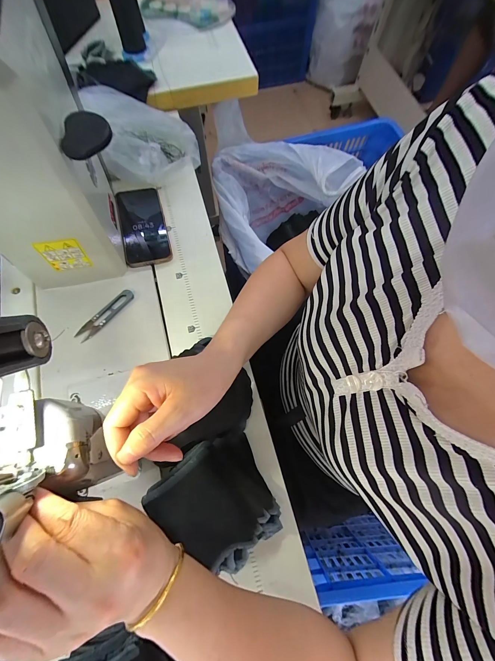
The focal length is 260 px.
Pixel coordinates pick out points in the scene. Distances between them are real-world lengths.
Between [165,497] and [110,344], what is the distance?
0.733ft

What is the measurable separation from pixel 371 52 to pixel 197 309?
7.619 feet

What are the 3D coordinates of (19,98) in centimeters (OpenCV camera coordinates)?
(-17.6, -17.9, 19.9)

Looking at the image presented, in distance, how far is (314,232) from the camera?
0.305 metres

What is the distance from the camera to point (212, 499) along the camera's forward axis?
29.7cm

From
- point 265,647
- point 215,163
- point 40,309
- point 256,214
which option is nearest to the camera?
point 265,647

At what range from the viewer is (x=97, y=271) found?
1.304 feet

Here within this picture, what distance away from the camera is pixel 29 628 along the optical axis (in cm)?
13.2

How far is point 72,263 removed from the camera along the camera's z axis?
1.203ft

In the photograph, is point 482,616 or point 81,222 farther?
point 81,222

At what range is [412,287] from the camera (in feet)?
0.637

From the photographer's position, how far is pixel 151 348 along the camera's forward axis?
39.3cm

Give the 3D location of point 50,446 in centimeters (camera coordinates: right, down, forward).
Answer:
(-14.4, 8.5, 18.9)

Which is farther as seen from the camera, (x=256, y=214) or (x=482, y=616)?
(x=256, y=214)

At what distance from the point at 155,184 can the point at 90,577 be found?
0.527m

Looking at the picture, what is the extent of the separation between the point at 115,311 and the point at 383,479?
401 mm

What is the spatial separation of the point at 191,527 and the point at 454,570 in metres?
0.235

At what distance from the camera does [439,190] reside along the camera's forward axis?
0.185 m

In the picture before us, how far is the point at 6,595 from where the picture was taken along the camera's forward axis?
13.2cm

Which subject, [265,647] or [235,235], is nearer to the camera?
[265,647]

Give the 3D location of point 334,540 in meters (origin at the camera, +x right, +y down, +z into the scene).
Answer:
(0.211, 0.510, 0.630)

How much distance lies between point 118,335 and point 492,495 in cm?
42.9

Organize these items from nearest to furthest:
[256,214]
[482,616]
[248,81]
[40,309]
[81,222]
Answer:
[482,616], [81,222], [40,309], [248,81], [256,214]
